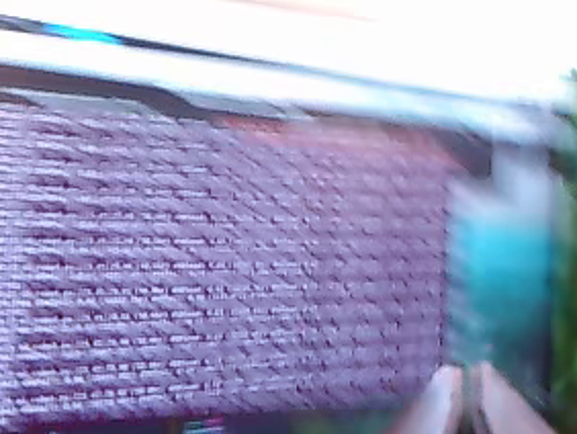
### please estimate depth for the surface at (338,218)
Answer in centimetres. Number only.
63.5

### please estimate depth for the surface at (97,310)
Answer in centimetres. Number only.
57.4

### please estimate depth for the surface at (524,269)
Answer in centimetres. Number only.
70.0

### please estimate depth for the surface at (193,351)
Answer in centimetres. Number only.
59.8

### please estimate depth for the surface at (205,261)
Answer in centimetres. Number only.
59.9

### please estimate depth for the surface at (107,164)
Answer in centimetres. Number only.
57.6

